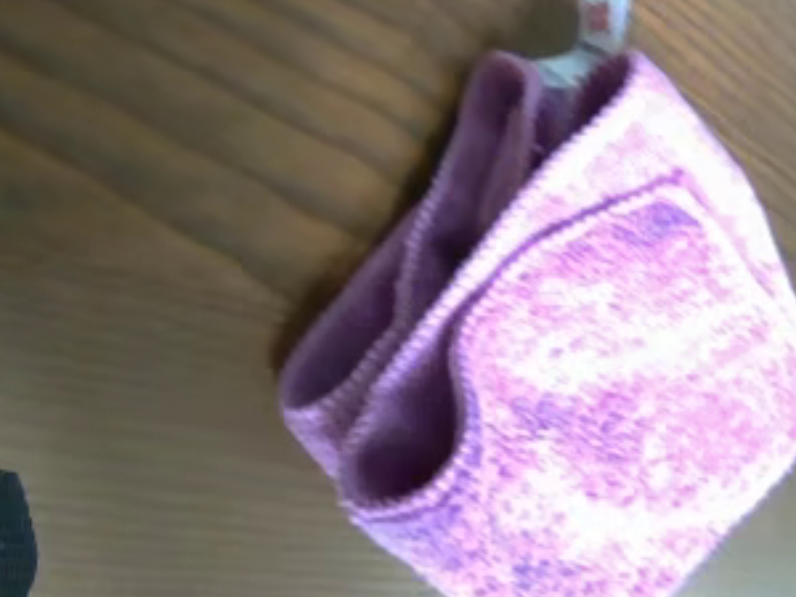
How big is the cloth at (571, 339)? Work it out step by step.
Physical span ≈ 11.6 cm
Opposite edges: (392, 551), (728, 155)
Apparent span = sqrt((728 - 392)^2 + (551 - 155)^2) = 519 px
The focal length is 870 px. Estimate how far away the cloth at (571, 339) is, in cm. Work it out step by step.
Distance from the camera = focal length * physical span / apparent span = 870 * 11.6 / 519 = 19.4 cm
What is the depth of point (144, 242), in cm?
17.8
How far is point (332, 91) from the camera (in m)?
0.201
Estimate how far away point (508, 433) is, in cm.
20.2
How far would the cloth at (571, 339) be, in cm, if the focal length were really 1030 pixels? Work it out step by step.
Distance from the camera = focal length * physical span / apparent span = 1030 * 11.6 / 519 = 23.0 cm
